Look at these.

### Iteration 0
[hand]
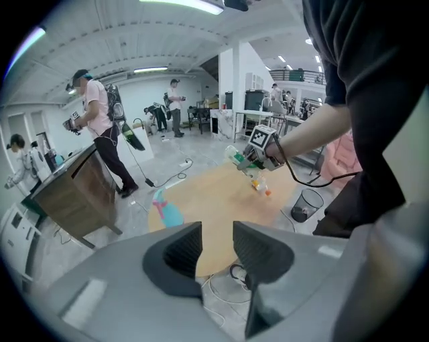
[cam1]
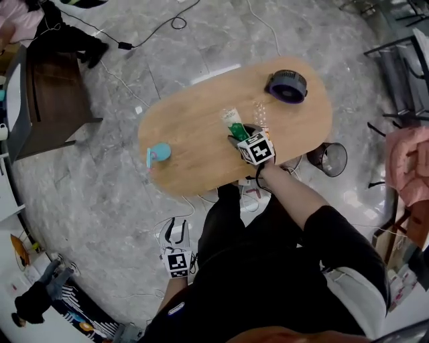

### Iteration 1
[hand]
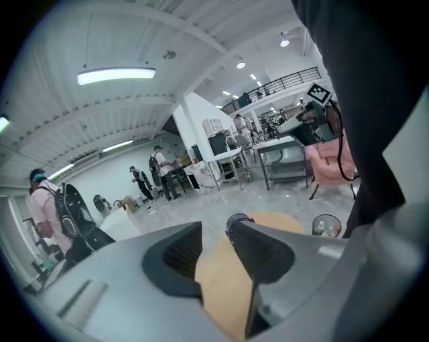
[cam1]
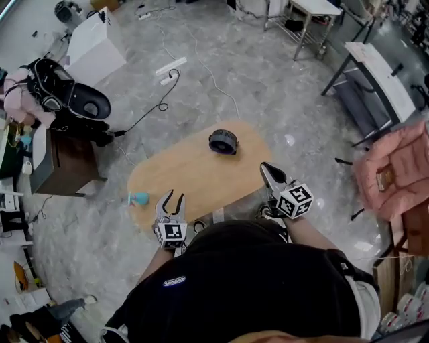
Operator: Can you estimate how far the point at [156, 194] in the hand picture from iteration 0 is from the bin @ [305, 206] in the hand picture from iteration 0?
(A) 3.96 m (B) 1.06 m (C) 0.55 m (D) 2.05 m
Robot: (B)
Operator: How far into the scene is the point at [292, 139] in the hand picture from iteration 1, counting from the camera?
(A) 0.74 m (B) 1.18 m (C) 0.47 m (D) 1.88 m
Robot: (B)
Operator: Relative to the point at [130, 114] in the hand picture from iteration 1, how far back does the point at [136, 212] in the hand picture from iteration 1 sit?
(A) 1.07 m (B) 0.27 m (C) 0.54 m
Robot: (A)
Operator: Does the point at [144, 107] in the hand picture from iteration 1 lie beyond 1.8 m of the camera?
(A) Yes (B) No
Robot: (A)
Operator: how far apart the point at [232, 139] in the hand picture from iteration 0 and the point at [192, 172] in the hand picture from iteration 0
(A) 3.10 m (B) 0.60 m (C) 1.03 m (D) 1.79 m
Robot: (D)
